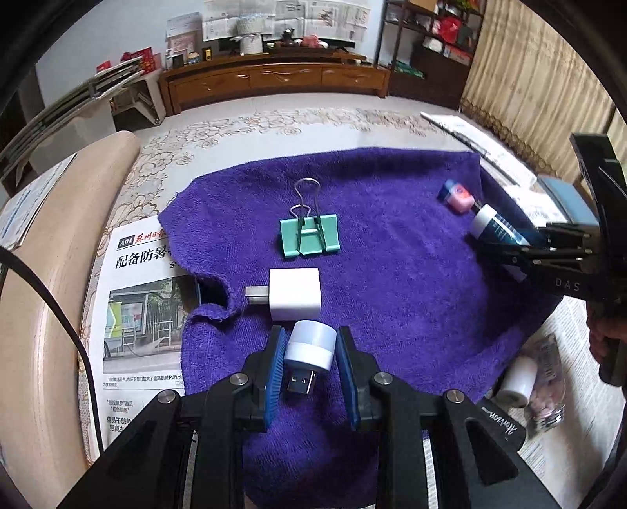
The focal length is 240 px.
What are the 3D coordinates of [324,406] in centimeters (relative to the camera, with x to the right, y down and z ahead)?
(0.8, 7.3, 11.7)

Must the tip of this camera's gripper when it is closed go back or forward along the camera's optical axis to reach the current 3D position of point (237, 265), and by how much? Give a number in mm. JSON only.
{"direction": "forward", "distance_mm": 31}

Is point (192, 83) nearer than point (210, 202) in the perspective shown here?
No

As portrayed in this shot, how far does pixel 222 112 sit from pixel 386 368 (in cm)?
171.1

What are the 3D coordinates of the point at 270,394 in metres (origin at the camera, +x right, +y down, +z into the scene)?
(-0.014, 0.042, 0.074)

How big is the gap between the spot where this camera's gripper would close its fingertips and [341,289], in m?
0.042

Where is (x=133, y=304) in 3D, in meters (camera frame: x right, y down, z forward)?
(-0.134, 0.024, 0.147)

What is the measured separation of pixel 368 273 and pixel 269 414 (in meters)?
0.121

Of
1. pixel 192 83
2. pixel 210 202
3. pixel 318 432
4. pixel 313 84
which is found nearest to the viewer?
pixel 318 432

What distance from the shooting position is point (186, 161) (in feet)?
0.811

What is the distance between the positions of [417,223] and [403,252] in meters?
0.041

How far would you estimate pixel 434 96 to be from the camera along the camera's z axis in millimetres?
1716

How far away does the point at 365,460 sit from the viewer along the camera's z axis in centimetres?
9.7

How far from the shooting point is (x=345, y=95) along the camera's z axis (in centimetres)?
153.7

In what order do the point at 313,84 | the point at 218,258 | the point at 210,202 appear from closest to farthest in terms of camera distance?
the point at 218,258 < the point at 210,202 < the point at 313,84

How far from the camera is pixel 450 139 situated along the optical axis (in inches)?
13.43

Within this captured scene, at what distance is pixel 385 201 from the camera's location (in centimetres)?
20.9

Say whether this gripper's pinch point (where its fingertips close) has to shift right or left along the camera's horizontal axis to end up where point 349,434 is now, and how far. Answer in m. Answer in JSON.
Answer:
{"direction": "right", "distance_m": 0.021}

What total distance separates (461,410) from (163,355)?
0.531 feet

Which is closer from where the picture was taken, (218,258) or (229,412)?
(229,412)

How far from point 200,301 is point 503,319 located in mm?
222

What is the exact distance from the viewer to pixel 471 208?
217mm

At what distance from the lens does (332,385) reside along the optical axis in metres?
0.124

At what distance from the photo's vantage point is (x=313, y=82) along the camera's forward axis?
4.671ft

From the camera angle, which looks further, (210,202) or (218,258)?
(210,202)

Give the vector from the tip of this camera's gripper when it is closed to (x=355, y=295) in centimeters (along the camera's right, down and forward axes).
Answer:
(3.0, -2.0, 2.6)

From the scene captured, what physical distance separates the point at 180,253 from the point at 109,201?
18.6cm
